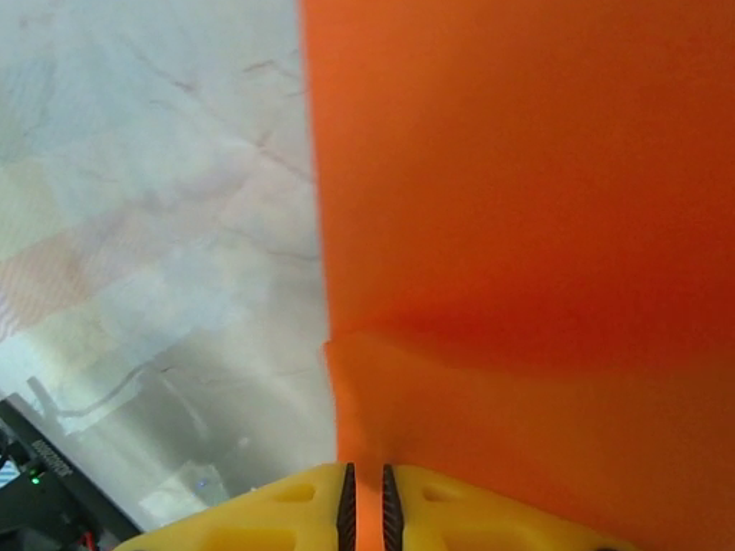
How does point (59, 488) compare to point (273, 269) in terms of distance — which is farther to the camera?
point (59, 488)

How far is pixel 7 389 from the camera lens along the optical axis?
14.77 inches

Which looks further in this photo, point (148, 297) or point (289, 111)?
point (148, 297)

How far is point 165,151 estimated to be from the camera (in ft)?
0.306

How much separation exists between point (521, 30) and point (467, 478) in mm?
57

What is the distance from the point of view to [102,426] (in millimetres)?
230

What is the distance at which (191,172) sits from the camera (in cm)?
9.1

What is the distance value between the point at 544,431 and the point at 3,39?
0.409ft

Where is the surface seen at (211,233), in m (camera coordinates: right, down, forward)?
(-0.027, -0.007, 0.096)

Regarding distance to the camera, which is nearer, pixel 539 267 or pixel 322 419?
pixel 539 267

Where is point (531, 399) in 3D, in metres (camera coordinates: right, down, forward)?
(0.019, 0.014, 0.064)

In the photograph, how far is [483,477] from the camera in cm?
7.5

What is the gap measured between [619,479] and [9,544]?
0.516 feet

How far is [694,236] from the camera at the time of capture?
45 mm

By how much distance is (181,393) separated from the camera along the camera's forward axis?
146 mm

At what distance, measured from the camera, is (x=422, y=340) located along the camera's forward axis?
0.071m

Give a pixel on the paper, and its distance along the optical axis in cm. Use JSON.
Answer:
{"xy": [569, 177], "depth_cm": 5.0}
